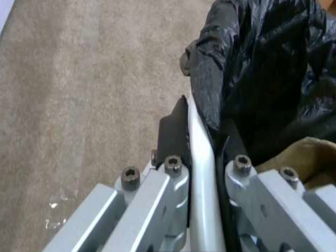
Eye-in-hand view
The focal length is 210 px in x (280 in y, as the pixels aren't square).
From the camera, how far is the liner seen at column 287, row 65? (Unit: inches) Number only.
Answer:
7.1
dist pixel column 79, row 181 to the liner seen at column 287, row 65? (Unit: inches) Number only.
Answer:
16.2
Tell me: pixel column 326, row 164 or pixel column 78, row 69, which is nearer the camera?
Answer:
pixel column 326, row 164
